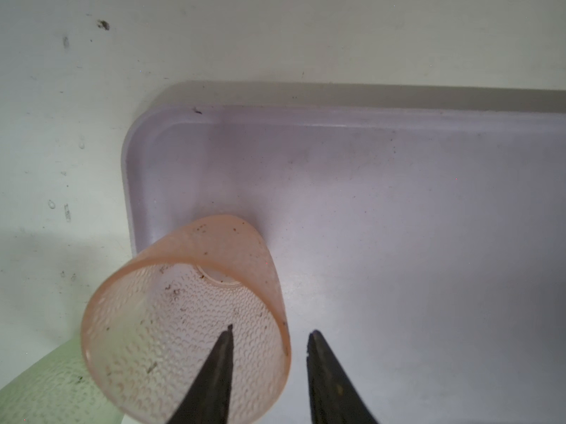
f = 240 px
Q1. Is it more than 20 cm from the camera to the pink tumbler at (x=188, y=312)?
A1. no

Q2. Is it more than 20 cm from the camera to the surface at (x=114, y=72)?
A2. no

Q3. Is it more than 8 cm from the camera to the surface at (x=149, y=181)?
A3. yes

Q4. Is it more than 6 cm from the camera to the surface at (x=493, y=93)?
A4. yes

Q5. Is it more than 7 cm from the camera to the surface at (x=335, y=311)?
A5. yes

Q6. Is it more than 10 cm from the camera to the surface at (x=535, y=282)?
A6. yes

